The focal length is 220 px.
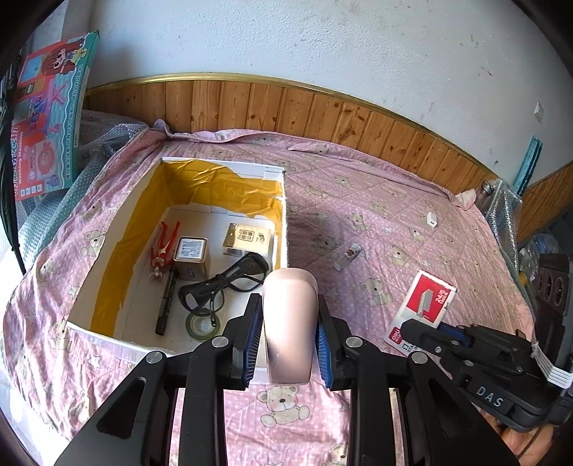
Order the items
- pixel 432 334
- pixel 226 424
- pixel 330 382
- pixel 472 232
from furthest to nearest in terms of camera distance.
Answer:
pixel 472 232, pixel 226 424, pixel 432 334, pixel 330 382

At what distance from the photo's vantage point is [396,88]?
0.49 m

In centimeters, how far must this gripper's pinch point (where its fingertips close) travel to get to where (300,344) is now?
3.8

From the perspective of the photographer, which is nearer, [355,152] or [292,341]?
[292,341]

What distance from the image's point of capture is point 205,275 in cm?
31.6

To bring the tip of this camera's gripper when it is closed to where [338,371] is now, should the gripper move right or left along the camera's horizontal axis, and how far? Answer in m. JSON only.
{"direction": "right", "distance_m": 0.019}

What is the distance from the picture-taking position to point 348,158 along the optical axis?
0.68m

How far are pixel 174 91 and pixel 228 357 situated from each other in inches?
29.03

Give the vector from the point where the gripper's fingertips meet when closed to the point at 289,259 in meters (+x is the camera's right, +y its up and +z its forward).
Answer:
(0.007, 0.005, 0.256)

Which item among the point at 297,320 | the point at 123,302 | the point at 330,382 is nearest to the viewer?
the point at 330,382

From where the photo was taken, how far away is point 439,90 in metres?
0.46

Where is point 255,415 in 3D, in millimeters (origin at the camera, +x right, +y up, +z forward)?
(-38, -213, 209)

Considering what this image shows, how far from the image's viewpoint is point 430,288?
0.14 m

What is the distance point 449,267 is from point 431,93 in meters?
0.56

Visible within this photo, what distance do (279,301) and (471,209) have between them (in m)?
1.03

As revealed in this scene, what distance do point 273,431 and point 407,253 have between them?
45.4cm

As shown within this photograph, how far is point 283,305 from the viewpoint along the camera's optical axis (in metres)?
0.09

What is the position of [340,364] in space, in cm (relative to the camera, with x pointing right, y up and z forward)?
(2.0, -4.6, 7.2)

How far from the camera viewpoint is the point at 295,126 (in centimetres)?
61.5

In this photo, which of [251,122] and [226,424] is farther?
[251,122]

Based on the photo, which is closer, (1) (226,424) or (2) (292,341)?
(2) (292,341)

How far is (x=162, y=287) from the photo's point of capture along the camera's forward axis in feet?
0.97

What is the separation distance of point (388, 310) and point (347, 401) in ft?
0.58

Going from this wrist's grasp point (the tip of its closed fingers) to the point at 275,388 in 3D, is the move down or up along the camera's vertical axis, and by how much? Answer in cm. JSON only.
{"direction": "down", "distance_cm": 15.3}

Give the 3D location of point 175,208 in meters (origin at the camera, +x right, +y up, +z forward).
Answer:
(-0.223, 0.069, 0.400)

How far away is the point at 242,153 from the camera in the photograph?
581 millimetres

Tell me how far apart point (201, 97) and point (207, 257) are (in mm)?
526
